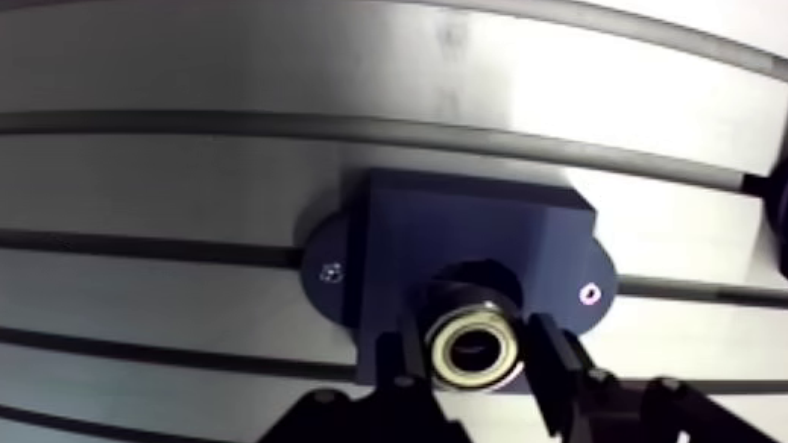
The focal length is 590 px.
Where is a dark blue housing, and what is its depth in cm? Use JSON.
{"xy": [469, 232], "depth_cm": 18.3}
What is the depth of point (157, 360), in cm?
24.0
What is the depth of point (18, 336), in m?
0.239
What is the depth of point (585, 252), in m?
0.187
